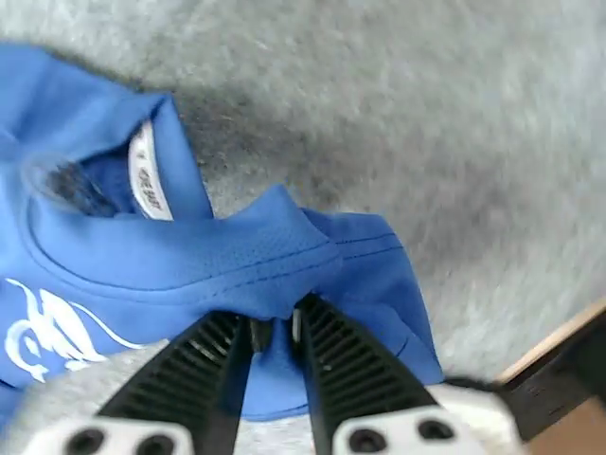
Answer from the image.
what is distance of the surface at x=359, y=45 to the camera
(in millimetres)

203 mm

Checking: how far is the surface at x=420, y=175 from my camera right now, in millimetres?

221 mm

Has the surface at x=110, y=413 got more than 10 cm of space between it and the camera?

Nope

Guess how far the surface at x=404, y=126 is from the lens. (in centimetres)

21.4 cm

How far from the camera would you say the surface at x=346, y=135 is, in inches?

8.6 in

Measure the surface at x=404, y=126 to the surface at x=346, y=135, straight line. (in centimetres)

2.9 cm

